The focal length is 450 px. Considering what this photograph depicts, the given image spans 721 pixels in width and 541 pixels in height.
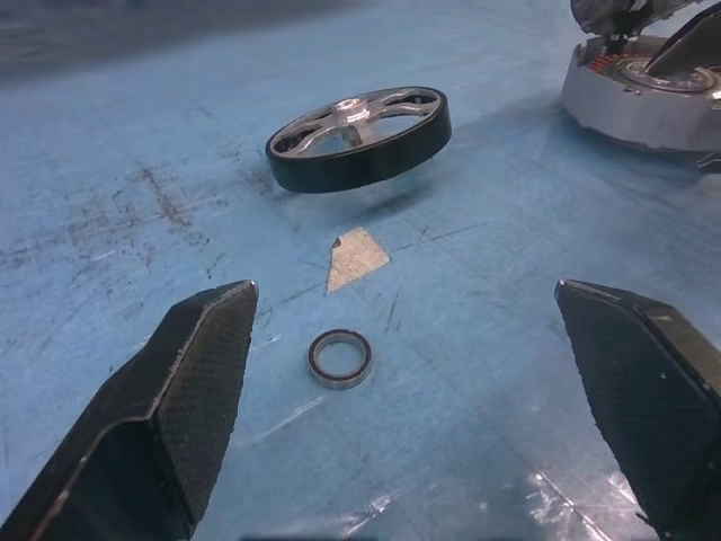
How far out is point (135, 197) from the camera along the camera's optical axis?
0.207m

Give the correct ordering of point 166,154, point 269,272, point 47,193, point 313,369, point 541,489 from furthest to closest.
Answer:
point 166,154 > point 47,193 > point 269,272 > point 313,369 > point 541,489

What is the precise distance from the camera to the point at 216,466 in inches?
3.17

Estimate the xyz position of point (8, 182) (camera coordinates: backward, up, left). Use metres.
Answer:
(-0.220, 0.046, 0.178)

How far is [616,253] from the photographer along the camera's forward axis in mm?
170

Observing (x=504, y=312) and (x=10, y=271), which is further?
(x=10, y=271)

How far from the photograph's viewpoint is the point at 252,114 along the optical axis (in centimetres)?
26.8

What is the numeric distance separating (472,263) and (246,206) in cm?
10.2

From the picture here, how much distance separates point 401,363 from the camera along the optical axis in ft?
0.447

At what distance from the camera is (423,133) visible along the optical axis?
0.565 feet

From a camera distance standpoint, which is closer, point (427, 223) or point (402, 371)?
point (402, 371)

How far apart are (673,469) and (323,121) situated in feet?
0.585

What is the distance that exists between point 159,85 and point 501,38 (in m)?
0.267

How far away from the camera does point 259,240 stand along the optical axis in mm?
182

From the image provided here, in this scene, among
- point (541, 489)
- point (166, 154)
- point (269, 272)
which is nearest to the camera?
point (541, 489)

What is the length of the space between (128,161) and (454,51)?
24.9cm

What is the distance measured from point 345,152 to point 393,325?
68mm

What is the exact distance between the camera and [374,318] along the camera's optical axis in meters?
0.150

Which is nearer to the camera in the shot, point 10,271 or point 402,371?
point 402,371

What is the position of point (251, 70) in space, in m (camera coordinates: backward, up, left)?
(-0.321, 0.148, 0.080)

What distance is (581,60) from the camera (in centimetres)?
23.2

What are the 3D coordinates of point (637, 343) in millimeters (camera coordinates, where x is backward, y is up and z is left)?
(-73, -12, -46)
